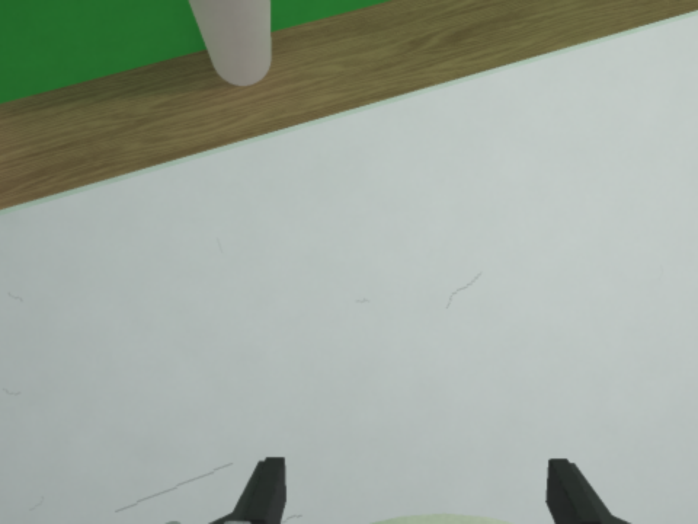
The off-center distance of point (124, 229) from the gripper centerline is 10 cm left.
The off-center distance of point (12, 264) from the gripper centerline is 13 cm left.
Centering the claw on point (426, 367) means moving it 1 cm right and 1 cm up.
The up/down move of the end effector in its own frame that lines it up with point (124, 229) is 6 cm up.
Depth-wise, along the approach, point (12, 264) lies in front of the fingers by 4 cm.
